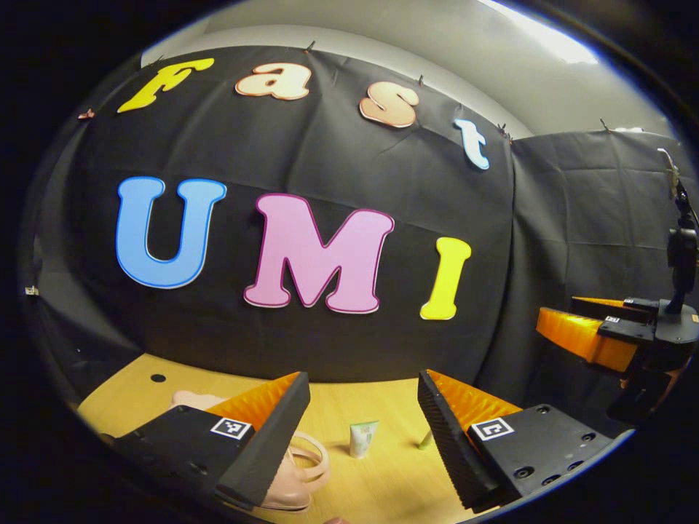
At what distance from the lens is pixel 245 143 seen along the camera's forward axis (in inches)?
21.78

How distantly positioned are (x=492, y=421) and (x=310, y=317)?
62.4cm

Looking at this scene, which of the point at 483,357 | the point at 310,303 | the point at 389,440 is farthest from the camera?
the point at 483,357

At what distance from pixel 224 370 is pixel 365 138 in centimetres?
95.9

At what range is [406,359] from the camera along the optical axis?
0.753 meters

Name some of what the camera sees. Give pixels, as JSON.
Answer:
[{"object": "suitcase", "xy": [297, 477]}, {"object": "table", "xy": [133, 382]}, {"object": "tube", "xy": [362, 439]}]

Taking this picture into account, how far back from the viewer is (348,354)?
2.269 ft

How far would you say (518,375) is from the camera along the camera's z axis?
72.6 centimetres

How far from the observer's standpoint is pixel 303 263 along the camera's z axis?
0.622 metres

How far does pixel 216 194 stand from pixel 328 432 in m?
0.756

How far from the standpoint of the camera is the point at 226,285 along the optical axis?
1.895 feet

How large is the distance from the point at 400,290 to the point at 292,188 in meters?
0.481

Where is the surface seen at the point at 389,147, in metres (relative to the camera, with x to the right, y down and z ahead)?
(0.127, -0.442, 0.693)

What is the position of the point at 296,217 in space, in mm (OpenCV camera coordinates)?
(-143, -137, 608)

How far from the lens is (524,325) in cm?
78.7

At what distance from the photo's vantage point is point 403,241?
2.370 feet

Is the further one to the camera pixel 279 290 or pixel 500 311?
pixel 500 311

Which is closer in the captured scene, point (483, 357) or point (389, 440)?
point (389, 440)
